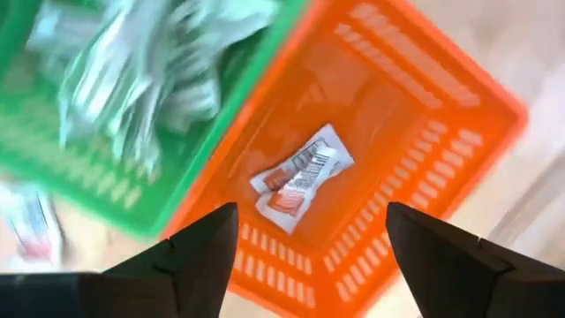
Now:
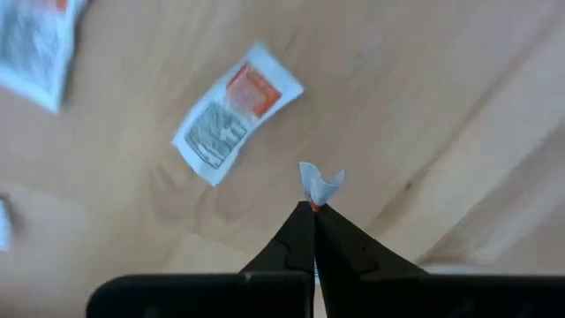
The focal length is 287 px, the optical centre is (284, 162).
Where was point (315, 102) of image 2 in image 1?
out of view
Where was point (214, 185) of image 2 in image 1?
out of view
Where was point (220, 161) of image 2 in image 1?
out of view
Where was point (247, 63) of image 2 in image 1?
out of view
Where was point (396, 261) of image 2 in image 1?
on the gripper
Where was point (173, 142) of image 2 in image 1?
out of view
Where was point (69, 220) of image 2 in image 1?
out of view
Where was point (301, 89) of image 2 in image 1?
out of view
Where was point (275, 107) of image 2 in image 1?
out of view
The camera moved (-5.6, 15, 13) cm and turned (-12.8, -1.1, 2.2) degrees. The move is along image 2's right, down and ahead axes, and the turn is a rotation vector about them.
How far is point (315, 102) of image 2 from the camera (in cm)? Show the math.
Match in image 1: out of view, so can't triangulate
Depth by eye ~ 12.9 cm
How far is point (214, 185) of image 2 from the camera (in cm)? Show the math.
Match in image 1: out of view, so can't triangulate
Depth by eye ~ 14.1 cm
